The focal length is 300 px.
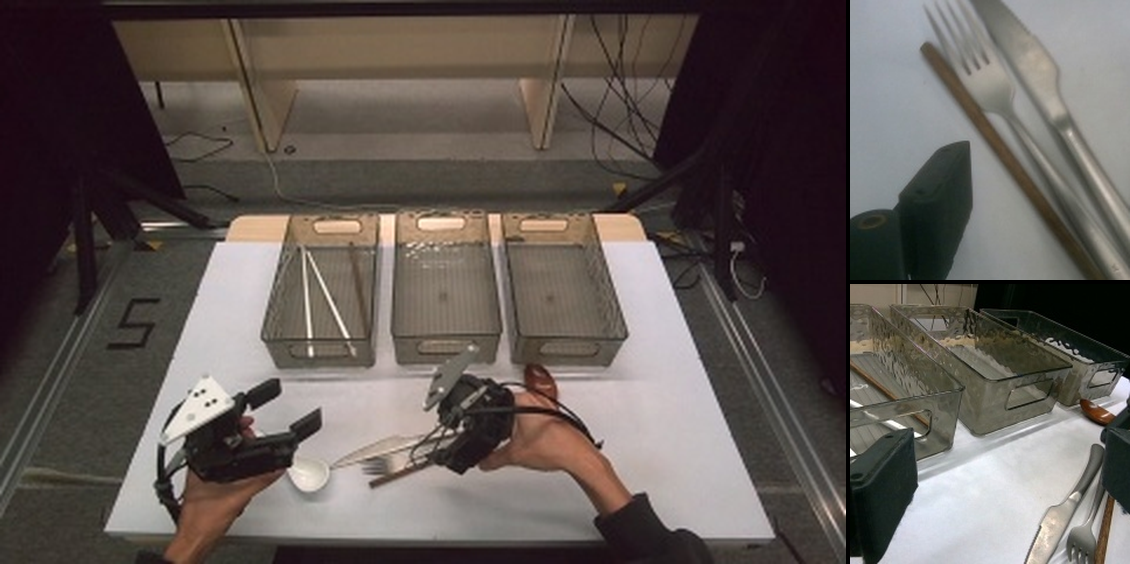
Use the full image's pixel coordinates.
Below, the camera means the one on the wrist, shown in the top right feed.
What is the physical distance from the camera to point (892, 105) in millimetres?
169

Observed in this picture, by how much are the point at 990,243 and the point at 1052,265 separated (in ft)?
0.105

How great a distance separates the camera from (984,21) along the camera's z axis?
0.172 m

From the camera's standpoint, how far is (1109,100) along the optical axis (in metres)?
0.156

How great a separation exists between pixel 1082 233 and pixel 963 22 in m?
0.131

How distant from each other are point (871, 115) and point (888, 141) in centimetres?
1.8

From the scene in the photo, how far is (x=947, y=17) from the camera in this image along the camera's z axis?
176 mm

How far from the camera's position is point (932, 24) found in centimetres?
17.6

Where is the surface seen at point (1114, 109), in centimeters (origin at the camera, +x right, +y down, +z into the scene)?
(6.7, -1.6, 15.5)

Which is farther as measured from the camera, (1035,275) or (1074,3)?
(1074,3)

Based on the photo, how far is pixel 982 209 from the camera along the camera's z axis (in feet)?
0.497

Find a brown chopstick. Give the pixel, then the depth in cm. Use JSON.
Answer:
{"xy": [1004, 156], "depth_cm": 15.4}

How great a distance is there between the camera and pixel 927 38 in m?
0.175

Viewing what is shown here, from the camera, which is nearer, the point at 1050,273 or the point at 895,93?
the point at 1050,273

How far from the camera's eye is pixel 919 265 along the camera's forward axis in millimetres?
73

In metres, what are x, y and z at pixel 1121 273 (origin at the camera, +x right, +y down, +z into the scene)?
(0.063, 0.064, 0.136)

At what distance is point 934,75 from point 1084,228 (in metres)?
0.113

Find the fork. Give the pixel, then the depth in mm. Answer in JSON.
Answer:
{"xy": [992, 91], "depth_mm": 162}

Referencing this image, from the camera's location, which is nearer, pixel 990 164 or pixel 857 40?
pixel 990 164

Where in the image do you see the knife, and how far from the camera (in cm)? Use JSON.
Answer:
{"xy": [1059, 124], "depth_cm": 15.5}
